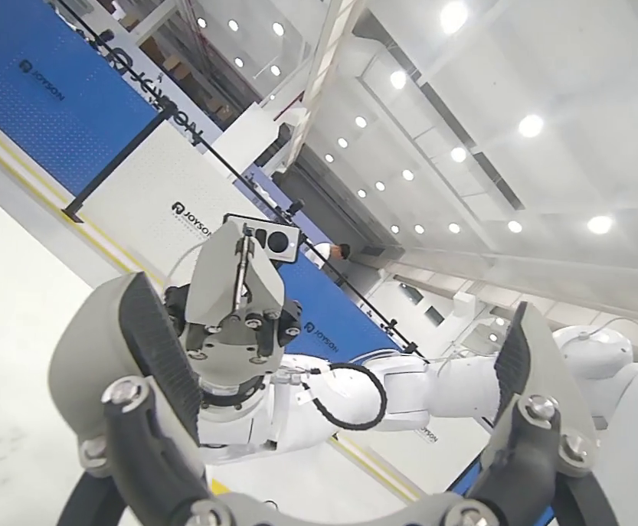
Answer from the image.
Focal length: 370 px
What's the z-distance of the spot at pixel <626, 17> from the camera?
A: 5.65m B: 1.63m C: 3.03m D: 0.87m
A
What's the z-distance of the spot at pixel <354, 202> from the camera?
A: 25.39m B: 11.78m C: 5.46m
B
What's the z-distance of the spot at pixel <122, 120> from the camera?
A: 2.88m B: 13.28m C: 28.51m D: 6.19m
A
